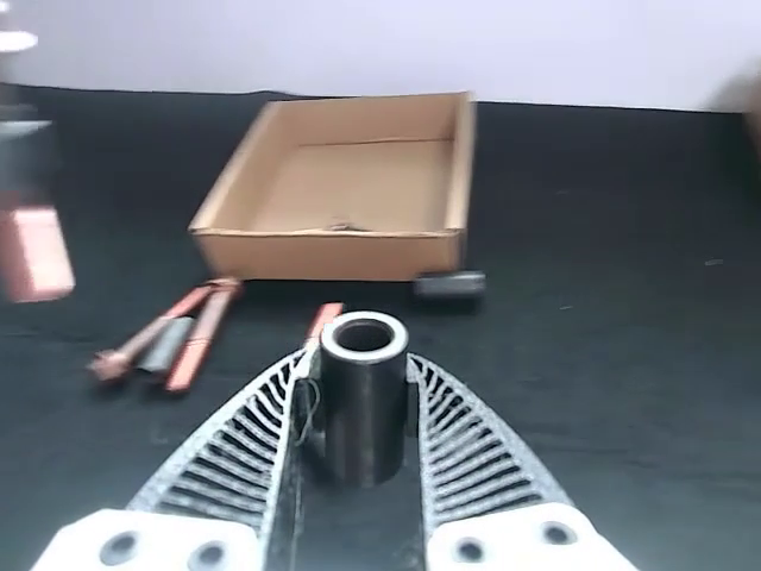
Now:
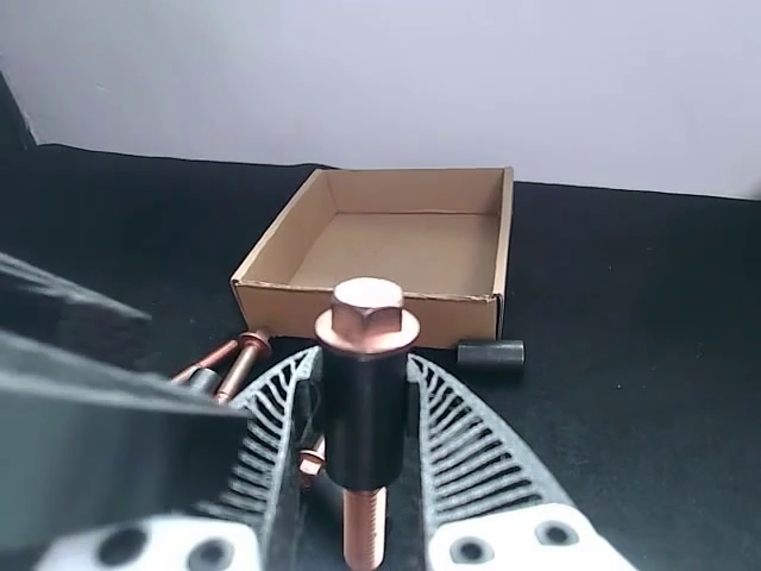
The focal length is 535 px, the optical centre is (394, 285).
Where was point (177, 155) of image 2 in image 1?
[123, 87]
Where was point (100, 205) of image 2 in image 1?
[49, 148]
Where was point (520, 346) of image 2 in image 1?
[479, 276]
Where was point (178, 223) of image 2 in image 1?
[133, 163]
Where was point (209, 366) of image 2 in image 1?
[181, 315]
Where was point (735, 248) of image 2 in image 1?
[682, 163]
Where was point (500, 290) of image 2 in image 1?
[460, 224]
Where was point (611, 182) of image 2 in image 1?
[568, 99]
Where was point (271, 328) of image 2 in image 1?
[240, 273]
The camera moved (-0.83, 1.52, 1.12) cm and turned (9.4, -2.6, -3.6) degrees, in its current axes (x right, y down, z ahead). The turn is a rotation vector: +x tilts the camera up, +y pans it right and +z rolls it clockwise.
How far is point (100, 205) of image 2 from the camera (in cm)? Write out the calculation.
Match in image 1: (49, 148)
Lens distortion: small
Without the rotation = (49, 148) rotated by (-9.4, 2.6, 3.6) degrees = (98, 222)
Disparity in y = 222 - 205 = 17 px
Pixels from centre = 222 - 285 = -63 px
Depth = (focal length * move down - pixels from centre * move ahead) / disparity = (535 * 1.52 - (-63) * 1.12) / 17 = (813.2 - (-70.56)) / 17 = 883.76 / 17 = 52.0 cm
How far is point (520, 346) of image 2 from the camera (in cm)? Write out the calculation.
Match in image 1: (479, 276)
Lens distortion: small
Without the rotation = (479, 276) rotated by (-9.4, 2.6, 3.6) degrees = (503, 371)
Disparity in y = 371 - 346 = 25 px
Pixels from centre = 371 - 285 = 86 px
Depth = (focal length * move down - pixels from centre * move ahead) / disparity = (535 * 1.52 - 86 * 1.12) / 25 = (813.2 - 96.32) / 25 = 716.88 / 25 = 28.7 cm
